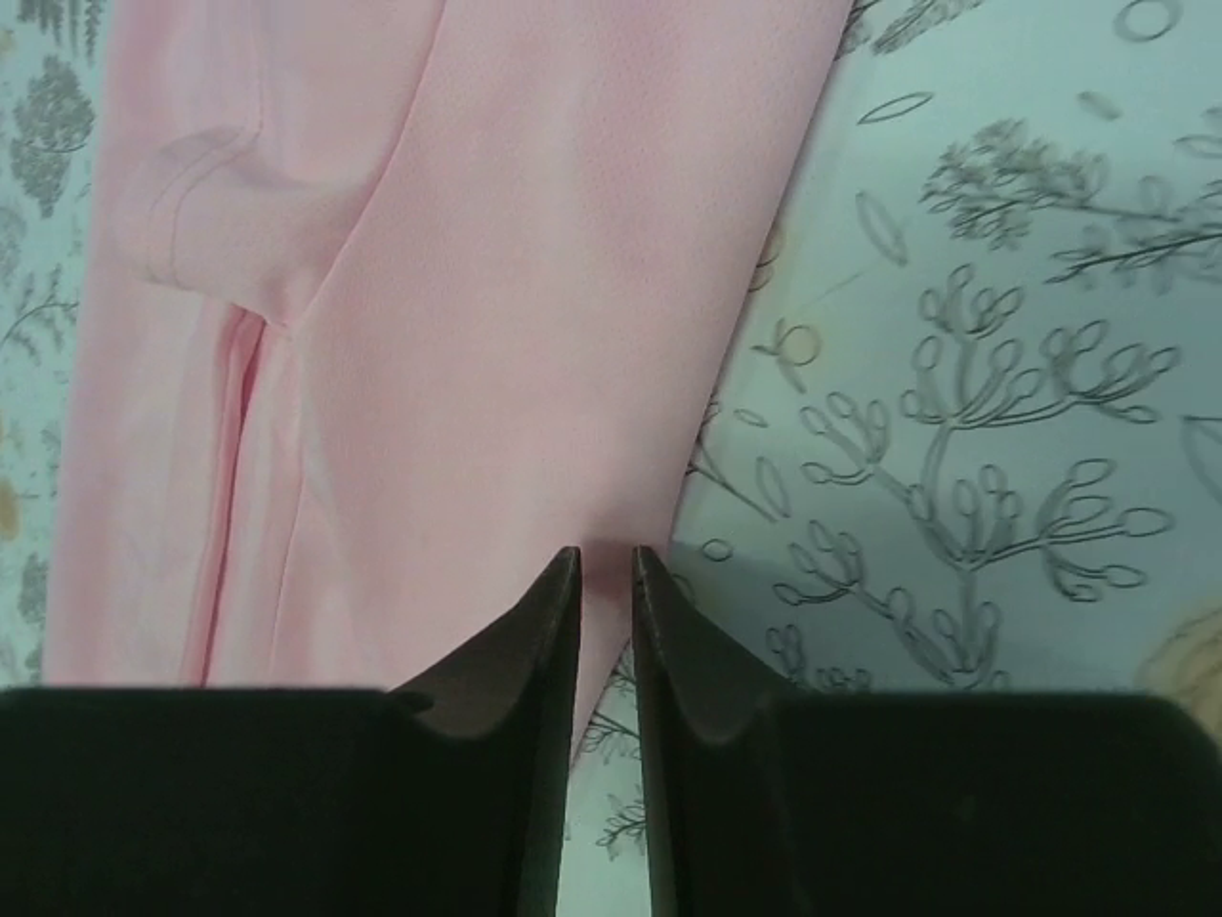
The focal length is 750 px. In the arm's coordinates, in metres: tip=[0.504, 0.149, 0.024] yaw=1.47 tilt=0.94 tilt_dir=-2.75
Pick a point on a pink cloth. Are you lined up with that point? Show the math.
Pink cloth: at (422, 256)
Spot straight below the gripper: (623, 557)
Error right in the image ≈ -0.052 m
Error up in the image ≈ 0.066 m
Image right, in the arm's axes = (cos(yaw), sin(yaw)) = (cos(1.47), sin(1.47)) = (0.101, 0.995)
Image up, in the arm's axes = (-sin(yaw), cos(yaw)) = (-0.995, 0.101)
Move = error right * image right + error up * image up = -0.052 * (0.101, 0.995) + 0.066 * (-0.995, 0.101) = (-0.071, -0.045) m
Goal = tip + move = (0.504, 0.149) + (-0.071, -0.045) = (0.433, 0.104) m
Length of the move = sqrt((-0.071)^2 + (-0.045)^2) = 0.084 m
Lined up (within 0.02 m)? 0.084 >= 0.02, so no
